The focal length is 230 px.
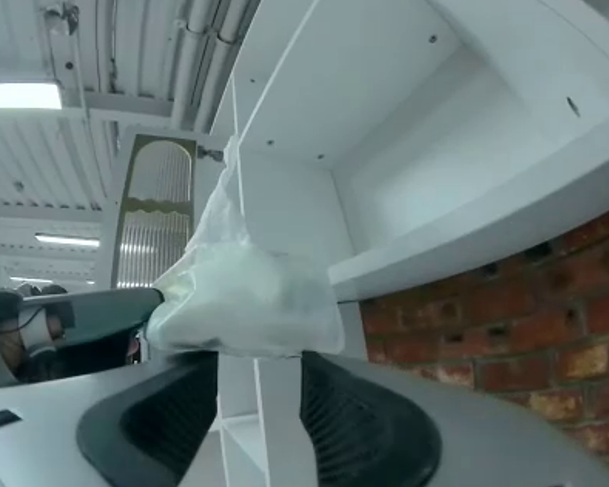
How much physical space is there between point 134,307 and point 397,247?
7.33 inches

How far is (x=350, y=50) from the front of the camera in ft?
0.940

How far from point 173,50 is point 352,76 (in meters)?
1.553

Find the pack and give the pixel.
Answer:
[235,301]

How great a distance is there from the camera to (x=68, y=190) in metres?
1.865

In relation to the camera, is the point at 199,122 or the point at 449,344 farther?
the point at 199,122

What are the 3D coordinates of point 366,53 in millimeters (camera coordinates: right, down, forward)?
(103, -283, 294)

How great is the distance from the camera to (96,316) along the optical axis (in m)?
0.115

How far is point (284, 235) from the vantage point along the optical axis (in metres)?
0.416

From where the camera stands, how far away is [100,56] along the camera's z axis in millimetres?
903

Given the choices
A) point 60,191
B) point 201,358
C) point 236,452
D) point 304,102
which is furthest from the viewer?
point 60,191

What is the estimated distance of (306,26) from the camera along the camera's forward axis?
0.244 meters

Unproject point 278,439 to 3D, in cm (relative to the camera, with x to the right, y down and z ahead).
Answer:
(-2.7, 28.9, 28.2)

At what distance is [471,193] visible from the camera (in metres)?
0.309

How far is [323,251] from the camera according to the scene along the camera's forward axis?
0.455 meters

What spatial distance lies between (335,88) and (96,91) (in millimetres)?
1946

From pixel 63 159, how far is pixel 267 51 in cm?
249.9

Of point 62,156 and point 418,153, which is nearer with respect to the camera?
point 418,153
